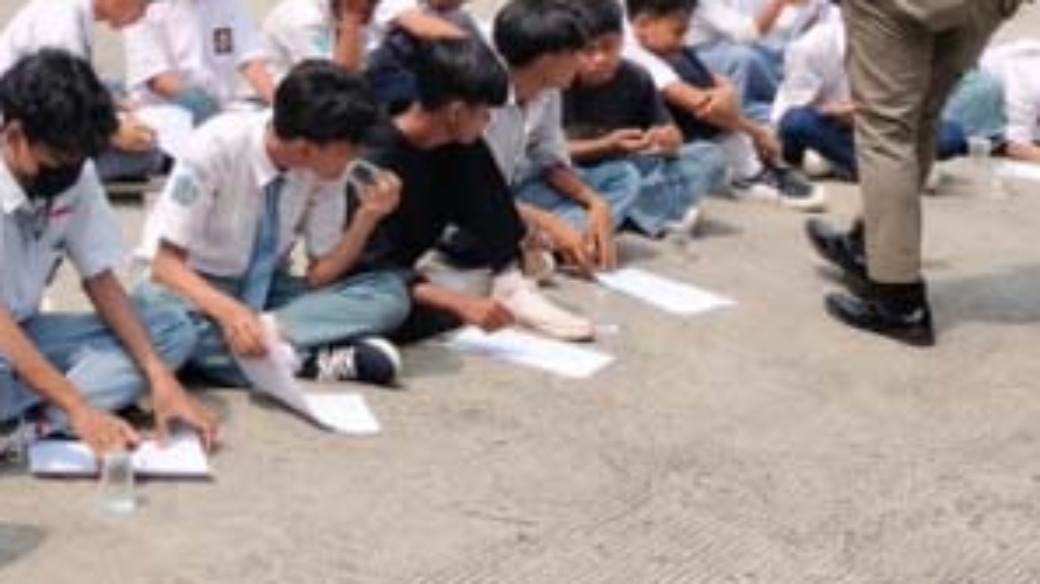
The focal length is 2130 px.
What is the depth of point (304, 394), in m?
4.711
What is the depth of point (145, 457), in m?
4.320
